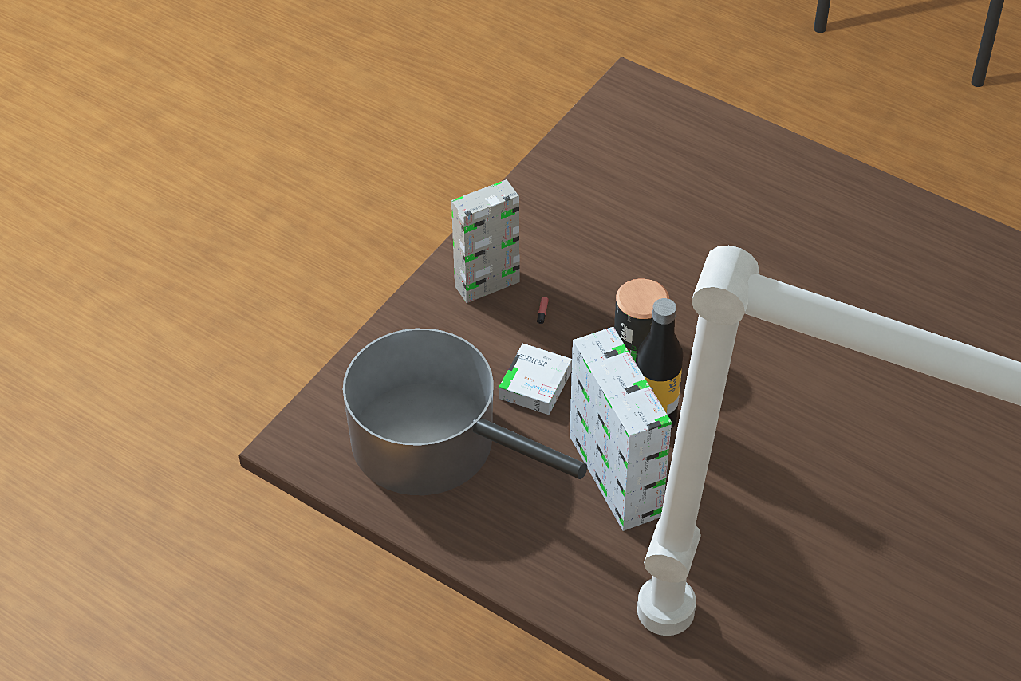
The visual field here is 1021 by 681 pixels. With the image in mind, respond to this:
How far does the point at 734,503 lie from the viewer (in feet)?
8.378

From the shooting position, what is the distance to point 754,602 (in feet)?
8.048

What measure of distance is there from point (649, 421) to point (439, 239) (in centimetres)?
164.6

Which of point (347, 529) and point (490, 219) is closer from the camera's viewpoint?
point (490, 219)

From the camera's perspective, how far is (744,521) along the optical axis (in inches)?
99.77

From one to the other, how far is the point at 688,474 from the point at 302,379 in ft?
5.467

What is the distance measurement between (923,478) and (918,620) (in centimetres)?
22.7

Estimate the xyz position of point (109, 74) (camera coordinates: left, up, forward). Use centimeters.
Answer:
(90.0, 59.8, 430.2)

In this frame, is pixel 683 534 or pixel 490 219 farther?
pixel 490 219

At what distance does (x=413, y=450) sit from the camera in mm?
2484

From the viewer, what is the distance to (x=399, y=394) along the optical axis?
2.672 m

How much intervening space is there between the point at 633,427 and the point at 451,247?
59.3 cm

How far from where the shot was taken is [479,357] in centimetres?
257.8

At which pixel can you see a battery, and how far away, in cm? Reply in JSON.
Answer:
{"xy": [542, 310], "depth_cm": 276.3}

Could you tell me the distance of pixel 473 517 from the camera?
2540 mm

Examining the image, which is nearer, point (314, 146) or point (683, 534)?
point (683, 534)

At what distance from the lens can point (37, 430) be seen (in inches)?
143.66

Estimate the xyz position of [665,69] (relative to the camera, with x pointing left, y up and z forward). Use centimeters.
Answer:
(-34.9, 60.9, 430.3)
